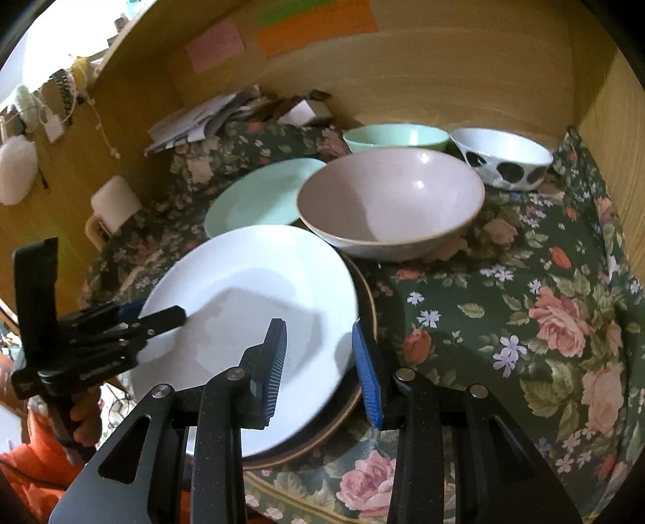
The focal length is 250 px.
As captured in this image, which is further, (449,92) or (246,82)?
(246,82)

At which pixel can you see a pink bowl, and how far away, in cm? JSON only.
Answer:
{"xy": [391, 202], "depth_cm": 23.9}

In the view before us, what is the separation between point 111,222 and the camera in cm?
32.1

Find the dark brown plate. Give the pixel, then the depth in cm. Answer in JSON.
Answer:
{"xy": [365, 306], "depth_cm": 15.2}

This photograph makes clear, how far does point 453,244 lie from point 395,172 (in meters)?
0.10

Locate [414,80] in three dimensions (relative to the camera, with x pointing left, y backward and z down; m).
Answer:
(-0.149, -0.276, -0.281)

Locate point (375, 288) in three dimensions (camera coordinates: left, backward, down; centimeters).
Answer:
(-4.5, -18.2, 1.6)

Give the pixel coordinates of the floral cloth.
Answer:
(544, 323)

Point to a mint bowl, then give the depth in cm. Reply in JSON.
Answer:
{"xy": [397, 137], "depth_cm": 33.3}

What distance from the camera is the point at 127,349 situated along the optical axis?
127 millimetres

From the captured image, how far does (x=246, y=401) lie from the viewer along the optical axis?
2.58 inches

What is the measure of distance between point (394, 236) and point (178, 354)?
199 millimetres

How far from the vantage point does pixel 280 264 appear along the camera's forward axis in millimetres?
169

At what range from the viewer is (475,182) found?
0.529ft

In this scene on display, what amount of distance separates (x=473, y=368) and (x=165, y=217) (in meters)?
0.51

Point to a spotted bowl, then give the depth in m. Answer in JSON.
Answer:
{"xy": [502, 159], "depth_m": 0.188}

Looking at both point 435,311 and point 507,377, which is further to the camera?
point 435,311

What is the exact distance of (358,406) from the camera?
0.13m

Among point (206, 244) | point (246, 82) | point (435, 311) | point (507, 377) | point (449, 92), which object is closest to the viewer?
point (507, 377)

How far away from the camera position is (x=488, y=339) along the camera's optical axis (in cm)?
12.4

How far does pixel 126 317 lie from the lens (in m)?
0.18

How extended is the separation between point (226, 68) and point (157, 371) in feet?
1.70

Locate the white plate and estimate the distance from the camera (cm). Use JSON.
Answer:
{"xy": [250, 323], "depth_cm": 15.1}
